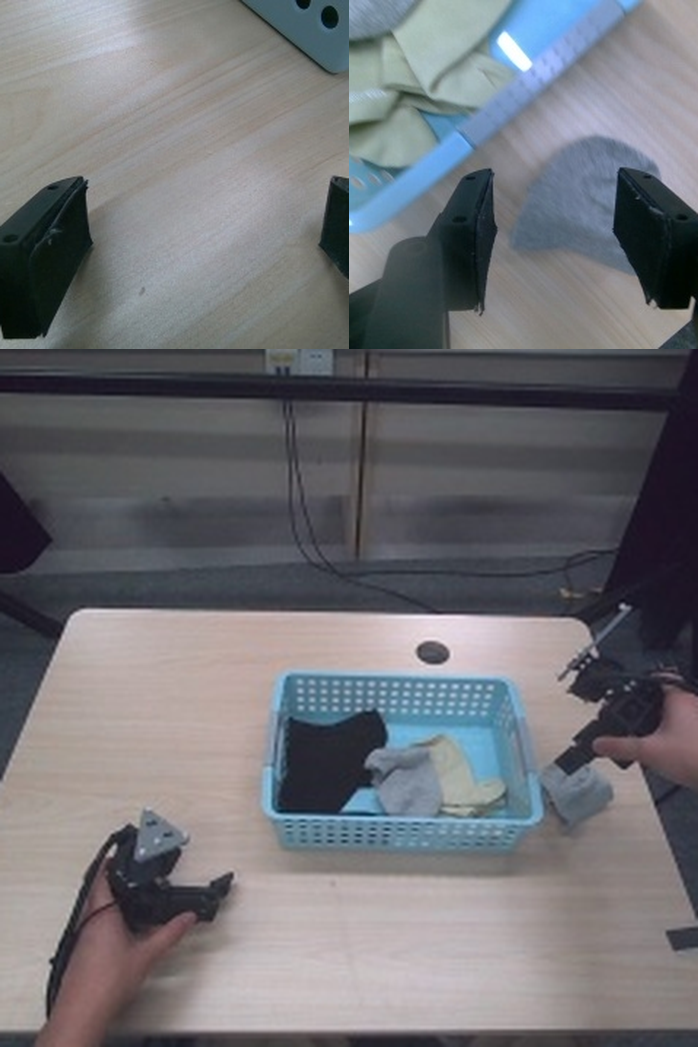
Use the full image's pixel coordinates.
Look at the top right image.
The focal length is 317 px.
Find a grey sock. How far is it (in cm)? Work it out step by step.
Location: (583, 204)
Endpoints: (572, 251), (603, 137)
Span in the image = sqrt((603 - 572)**2 + (251 - 137)**2) = 118 px
True span ~ 7.8 cm
Depth = focal length * true span / span in the image = 317 * 7.8 / 118 = 21.0 cm
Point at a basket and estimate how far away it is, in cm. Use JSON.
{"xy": [540, 87], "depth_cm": 12.3}
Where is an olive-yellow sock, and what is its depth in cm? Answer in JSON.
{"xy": [409, 66], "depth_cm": 18.7}
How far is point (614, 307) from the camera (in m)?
0.213
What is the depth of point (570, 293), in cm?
21.3
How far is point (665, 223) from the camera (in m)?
0.073
